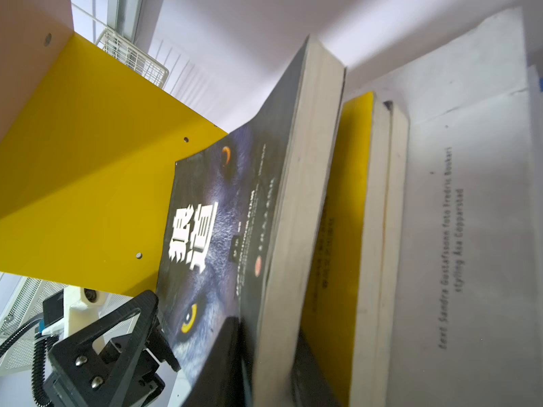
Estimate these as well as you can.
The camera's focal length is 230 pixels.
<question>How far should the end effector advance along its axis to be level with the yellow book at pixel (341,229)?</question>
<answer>1.9 centimeters</answer>
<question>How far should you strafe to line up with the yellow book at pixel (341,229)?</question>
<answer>Right 3.4 centimeters</answer>
